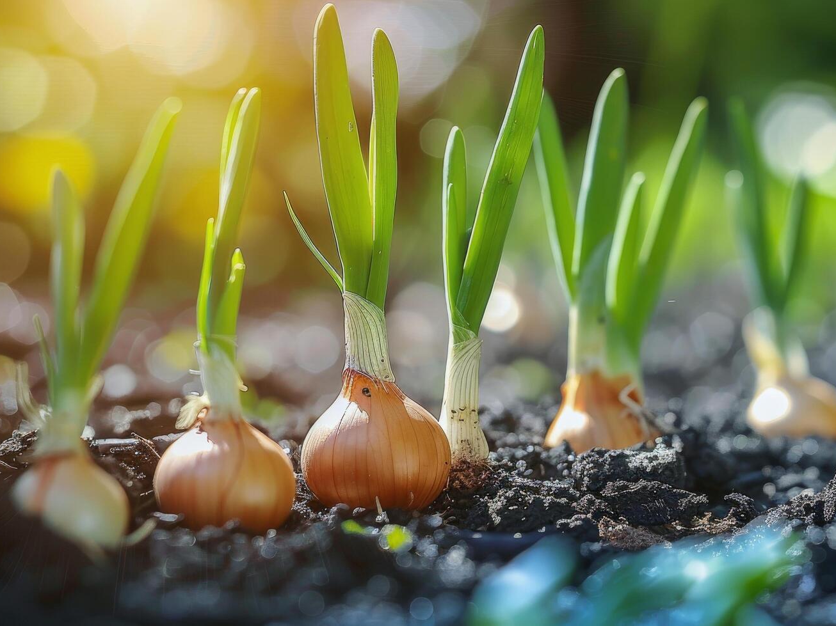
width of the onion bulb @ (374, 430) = 3.6 cm
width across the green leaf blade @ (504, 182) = 1.0 cm
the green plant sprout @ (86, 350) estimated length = 10.5 cm
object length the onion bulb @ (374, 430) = 5.9 cm
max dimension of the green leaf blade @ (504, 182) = 9.1 cm
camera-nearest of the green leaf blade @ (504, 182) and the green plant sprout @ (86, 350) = the green plant sprout
